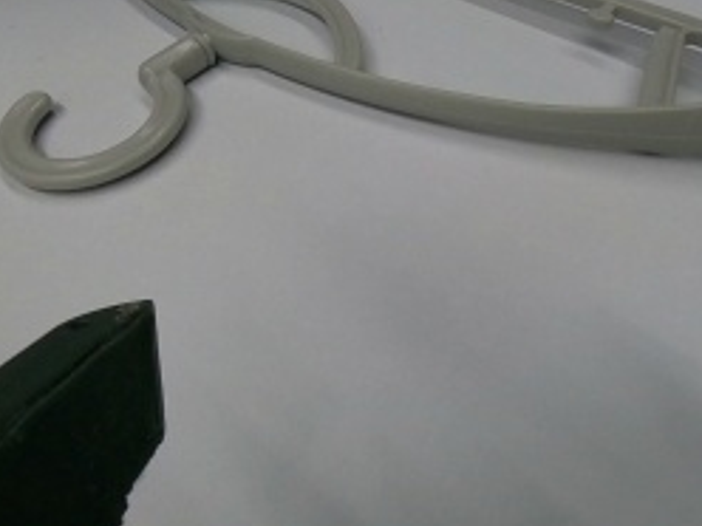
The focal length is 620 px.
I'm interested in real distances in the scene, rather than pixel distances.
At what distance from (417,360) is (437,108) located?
93 mm

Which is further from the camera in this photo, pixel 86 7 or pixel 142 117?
pixel 86 7

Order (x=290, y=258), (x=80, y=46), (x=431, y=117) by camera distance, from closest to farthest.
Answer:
(x=290, y=258), (x=431, y=117), (x=80, y=46)

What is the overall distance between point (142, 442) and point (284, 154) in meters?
0.14

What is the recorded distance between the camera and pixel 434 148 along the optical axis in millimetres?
199

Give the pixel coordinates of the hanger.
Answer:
(508, 111)

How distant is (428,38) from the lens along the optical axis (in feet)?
0.79

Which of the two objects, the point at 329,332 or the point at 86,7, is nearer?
the point at 329,332

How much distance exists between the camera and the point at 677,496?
0.403 ft

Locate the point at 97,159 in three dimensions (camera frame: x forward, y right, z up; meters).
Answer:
(0.208, -0.082, 0.034)

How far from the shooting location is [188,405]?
151mm

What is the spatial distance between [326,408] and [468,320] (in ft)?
0.14

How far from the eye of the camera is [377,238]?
0.582 feet

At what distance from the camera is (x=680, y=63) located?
0.20 metres

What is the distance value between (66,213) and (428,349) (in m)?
0.12

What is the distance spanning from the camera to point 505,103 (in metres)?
0.19

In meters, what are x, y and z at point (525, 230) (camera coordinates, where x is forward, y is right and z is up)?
(0.173, 0.050, 0.009)

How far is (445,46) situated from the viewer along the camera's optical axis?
23.5cm
